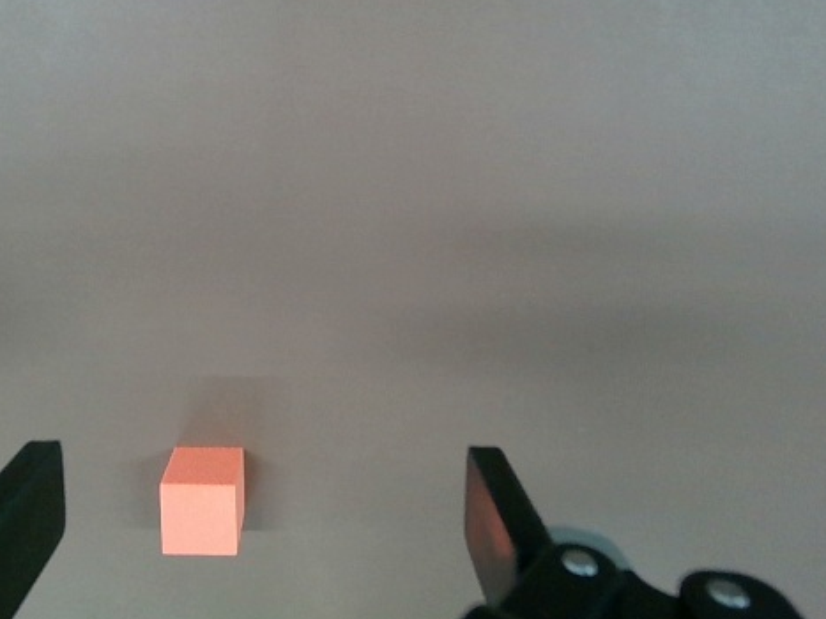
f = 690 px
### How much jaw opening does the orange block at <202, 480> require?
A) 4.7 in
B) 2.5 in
B)

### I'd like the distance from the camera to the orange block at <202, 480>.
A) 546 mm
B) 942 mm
A)

